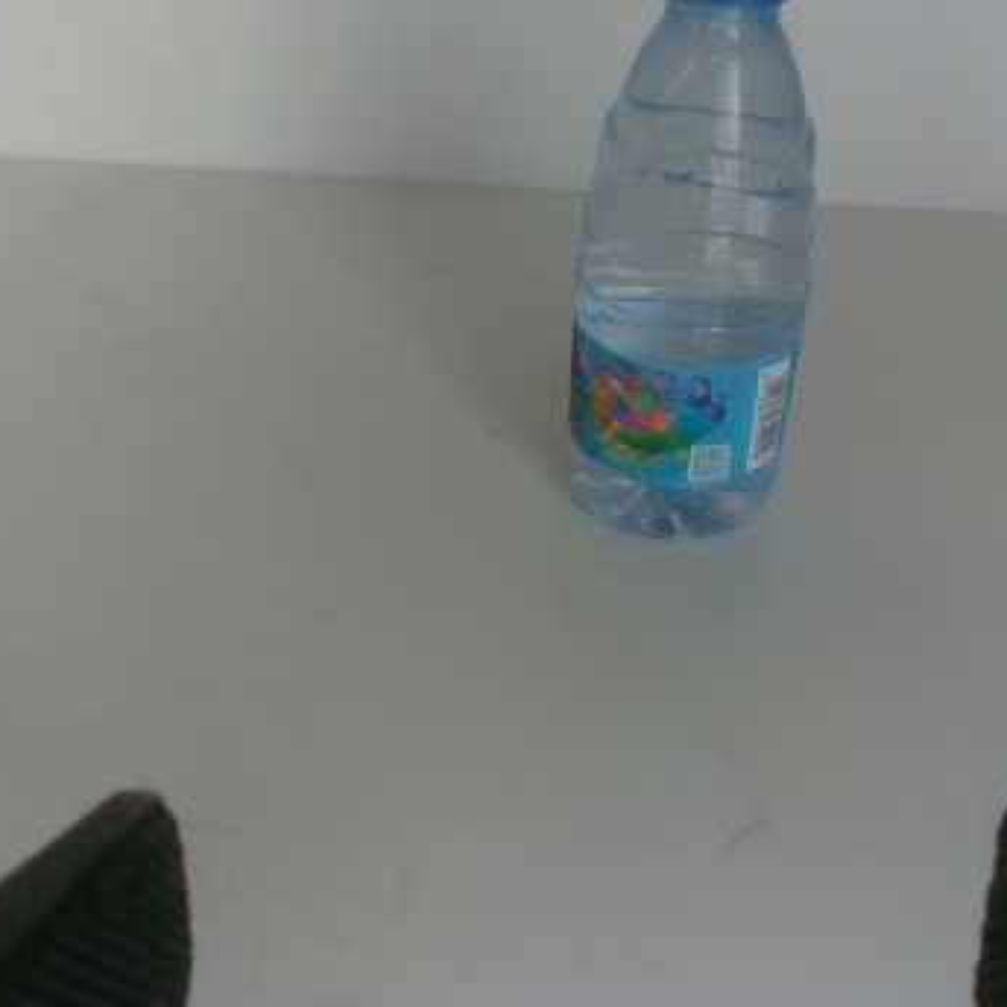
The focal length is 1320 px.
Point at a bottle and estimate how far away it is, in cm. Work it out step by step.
Position in the image: (704, 191)
Edges: (576, 259), (810, 275)
Apparent span = √((810 − 576)² + (275 − 259)²) = 235 px
Real span ≈ 6.3 cm
Distance = focal length × real span ÷ apparent span = 1320 × 6.3 ÷ 235 = 35.4 cm
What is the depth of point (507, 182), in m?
0.62
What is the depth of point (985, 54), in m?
0.57
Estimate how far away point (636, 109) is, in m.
0.33
